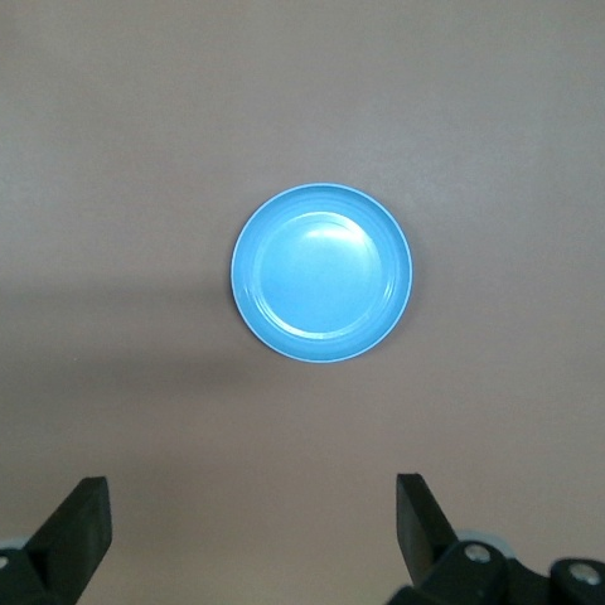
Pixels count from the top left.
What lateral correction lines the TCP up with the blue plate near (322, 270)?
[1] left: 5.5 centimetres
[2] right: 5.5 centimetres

2

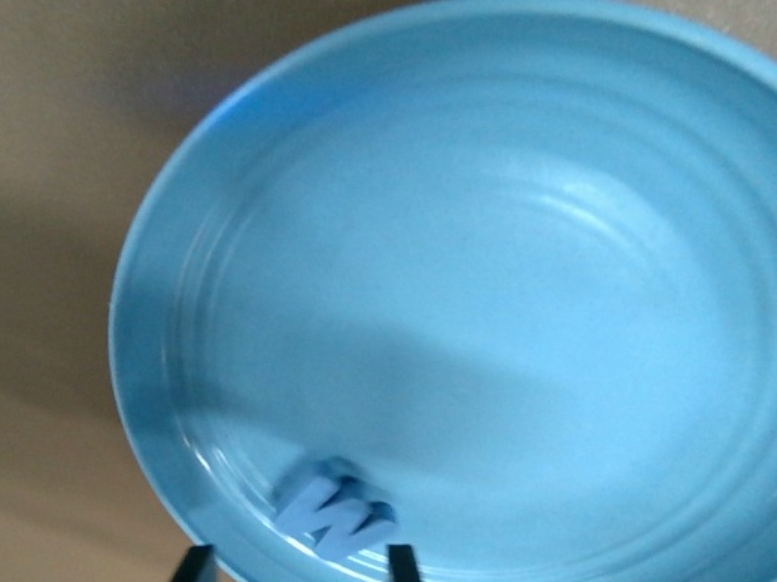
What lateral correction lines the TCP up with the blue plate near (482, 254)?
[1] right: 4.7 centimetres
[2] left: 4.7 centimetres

1

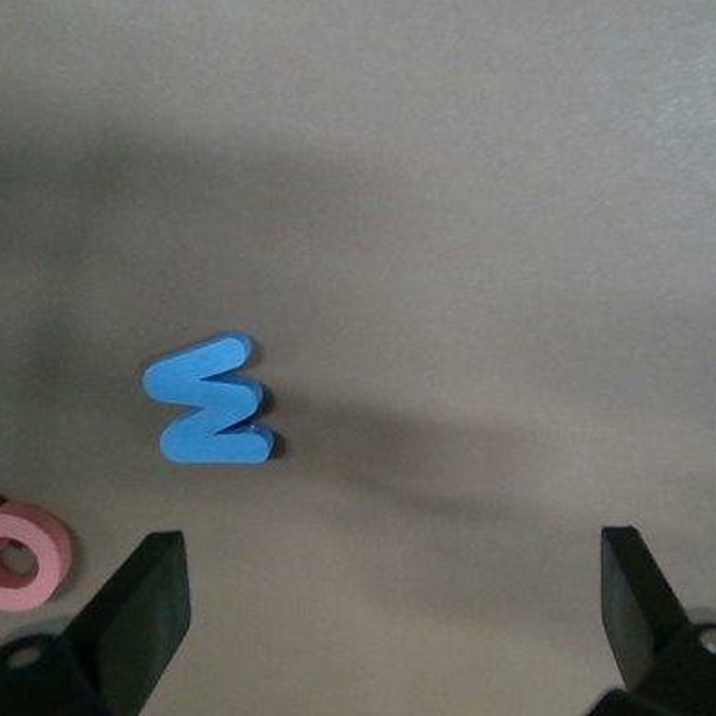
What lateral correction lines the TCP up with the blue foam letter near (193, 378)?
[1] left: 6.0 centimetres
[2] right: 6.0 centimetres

1

